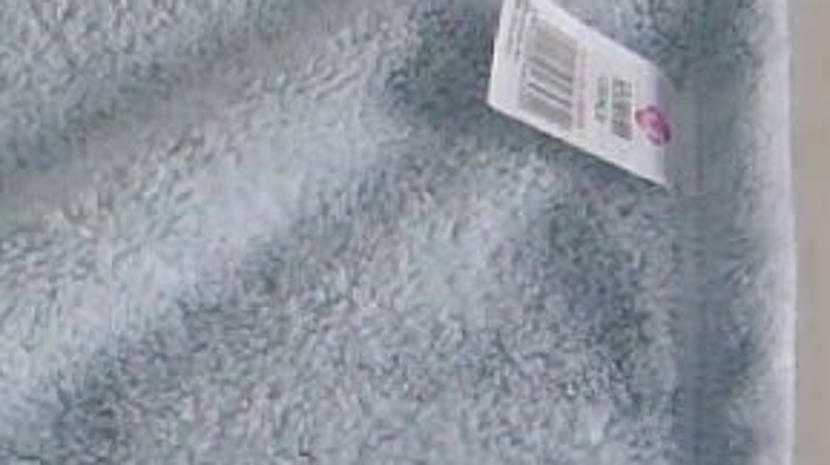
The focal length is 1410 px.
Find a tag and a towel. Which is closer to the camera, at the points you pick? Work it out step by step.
Tag: pixel (564, 76), depth ~ 27.0 cm
Towel: pixel (12, 276), depth ~ 24.5 cm
Compare the depths: 24.5 < 27.0
Closer: towel
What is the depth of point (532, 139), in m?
0.271
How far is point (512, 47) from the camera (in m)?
0.267
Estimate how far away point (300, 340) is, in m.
0.248
